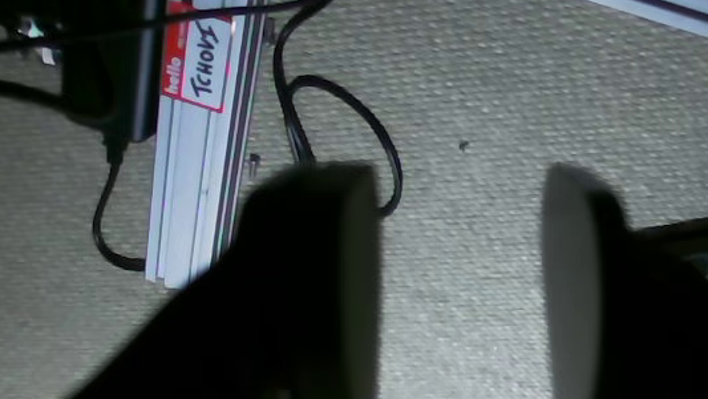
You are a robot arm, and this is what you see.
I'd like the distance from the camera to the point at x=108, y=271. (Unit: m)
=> 0.791 m, roughly.
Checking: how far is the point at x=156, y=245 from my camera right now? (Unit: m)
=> 0.670 m from the camera.
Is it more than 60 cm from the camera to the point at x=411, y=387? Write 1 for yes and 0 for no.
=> 1
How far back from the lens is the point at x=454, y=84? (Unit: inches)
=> It's about 24.4 in away.
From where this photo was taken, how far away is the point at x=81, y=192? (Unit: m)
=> About 0.755 m from the camera.
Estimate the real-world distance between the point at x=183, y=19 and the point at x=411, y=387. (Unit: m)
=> About 0.425 m, straight-line.
